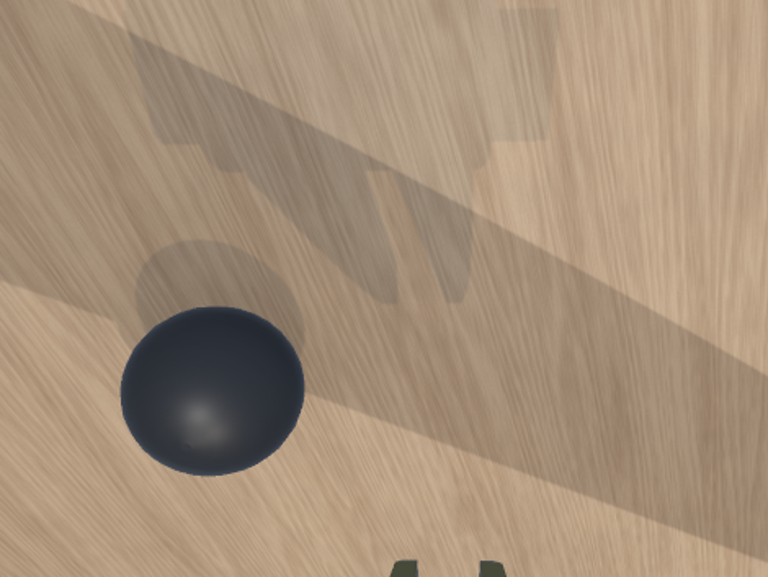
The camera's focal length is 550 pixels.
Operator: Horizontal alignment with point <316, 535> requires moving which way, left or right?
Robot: Aligning the TCP with point <316, 535> requires a shift to the left.
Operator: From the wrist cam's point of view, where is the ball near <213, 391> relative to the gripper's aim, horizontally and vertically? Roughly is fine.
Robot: The lateral and vertical move bringing the gripper in line with the ball near <213, 391> is 7 cm left and 3 cm up.
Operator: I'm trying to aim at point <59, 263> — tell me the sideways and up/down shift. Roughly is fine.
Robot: To line the gripper up with point <59, 263>, it should move 14 cm left and 5 cm up.
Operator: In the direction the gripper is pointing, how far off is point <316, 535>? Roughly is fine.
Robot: The forward offset of point <316, 535> from the gripper's fingertips along the tool axis is 9 cm.
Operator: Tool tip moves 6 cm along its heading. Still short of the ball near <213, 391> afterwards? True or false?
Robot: False.
